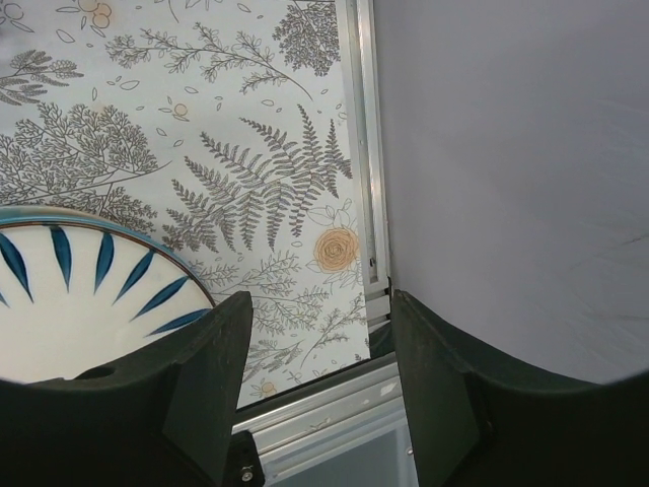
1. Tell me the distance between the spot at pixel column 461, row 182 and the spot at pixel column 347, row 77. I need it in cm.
11.5 centimetres
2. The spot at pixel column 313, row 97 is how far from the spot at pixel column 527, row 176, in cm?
15.6 centimetres
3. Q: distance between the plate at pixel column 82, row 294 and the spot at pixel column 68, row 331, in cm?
2.7 centimetres
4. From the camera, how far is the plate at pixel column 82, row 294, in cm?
24.5 centimetres
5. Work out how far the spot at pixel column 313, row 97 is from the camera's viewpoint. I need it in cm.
29.0 centimetres
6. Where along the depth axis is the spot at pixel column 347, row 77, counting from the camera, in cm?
29.6 centimetres
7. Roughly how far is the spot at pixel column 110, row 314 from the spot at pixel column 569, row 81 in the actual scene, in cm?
29.0 centimetres
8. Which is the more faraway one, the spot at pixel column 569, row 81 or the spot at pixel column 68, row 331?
the spot at pixel column 68, row 331
